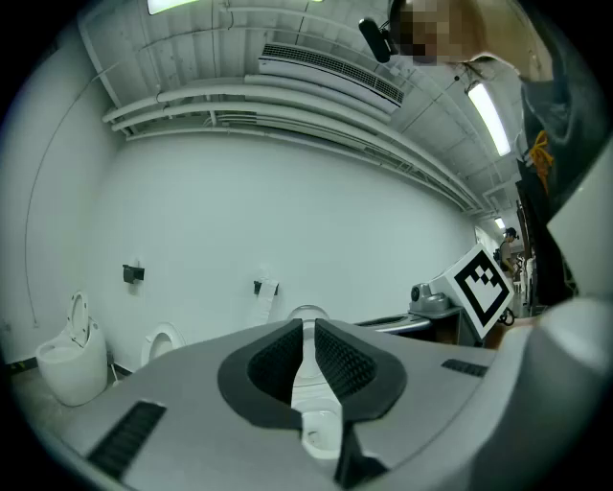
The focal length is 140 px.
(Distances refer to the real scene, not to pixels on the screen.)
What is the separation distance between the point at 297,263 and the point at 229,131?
1.460 metres

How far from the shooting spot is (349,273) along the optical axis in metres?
1.248

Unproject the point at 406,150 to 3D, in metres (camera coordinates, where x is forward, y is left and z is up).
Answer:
(1.309, -1.148, 1.123)

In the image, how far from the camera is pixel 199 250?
96.5 centimetres

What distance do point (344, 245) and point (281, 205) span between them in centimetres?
66.1

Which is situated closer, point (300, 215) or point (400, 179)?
point (300, 215)

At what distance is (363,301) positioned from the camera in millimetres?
1239

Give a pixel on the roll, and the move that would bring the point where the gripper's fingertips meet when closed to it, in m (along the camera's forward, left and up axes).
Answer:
(265,292), offset (0.843, 0.300, -0.269)

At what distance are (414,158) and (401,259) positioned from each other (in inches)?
47.86

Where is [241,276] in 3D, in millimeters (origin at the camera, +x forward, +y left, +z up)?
(1022, 498, -228)

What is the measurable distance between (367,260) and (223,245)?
1.261m

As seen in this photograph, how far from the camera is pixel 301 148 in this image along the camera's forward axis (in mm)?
1356

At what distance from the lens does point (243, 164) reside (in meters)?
1.169

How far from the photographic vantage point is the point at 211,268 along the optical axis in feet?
3.178

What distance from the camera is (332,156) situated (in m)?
1.441

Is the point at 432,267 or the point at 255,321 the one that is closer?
the point at 255,321

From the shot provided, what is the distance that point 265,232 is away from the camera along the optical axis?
1.125 m

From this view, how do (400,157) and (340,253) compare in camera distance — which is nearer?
(340,253)
